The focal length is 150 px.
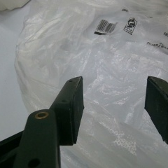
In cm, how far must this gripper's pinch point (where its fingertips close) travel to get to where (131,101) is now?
6.1

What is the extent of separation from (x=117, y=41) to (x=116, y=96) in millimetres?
81

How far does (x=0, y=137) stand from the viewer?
0.641ft

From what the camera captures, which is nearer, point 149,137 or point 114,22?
point 149,137

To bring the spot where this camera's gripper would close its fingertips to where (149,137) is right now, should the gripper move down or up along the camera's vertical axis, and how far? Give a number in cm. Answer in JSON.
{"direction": "down", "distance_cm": 4.4}

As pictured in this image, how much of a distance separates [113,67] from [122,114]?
2.44 inches

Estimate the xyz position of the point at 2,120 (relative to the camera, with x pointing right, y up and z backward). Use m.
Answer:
(-0.101, -0.046, -0.206)

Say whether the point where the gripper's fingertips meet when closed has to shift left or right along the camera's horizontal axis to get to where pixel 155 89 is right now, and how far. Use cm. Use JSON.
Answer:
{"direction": "right", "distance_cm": 1.8}

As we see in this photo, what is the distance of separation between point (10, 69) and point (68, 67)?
9.4 centimetres

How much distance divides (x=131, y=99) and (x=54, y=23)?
0.184 m

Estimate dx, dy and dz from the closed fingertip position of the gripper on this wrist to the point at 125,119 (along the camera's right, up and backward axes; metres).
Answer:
(0.019, -0.030, -0.046)

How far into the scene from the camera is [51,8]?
28.3 cm

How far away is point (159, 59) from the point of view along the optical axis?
0.570 ft

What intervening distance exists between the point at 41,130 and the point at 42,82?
15.3 centimetres

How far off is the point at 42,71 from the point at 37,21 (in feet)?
0.353

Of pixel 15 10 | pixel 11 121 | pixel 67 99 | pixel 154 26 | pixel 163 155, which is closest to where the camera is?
pixel 67 99

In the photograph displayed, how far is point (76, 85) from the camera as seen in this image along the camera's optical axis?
96 millimetres

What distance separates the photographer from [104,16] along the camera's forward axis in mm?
237

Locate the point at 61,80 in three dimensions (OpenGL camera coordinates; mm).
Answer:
(-28, 4, -205)

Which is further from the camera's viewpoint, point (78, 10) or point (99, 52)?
point (78, 10)

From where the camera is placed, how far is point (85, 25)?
243 mm

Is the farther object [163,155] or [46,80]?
[46,80]

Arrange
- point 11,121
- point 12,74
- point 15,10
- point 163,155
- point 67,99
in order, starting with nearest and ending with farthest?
1. point 67,99
2. point 163,155
3. point 11,121
4. point 12,74
5. point 15,10

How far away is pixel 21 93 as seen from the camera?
0.217 m

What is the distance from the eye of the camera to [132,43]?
0.643ft

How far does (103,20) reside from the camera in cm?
23.3

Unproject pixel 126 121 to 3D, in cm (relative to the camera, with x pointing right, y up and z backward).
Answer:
(4.5, -4.0, -15.5)
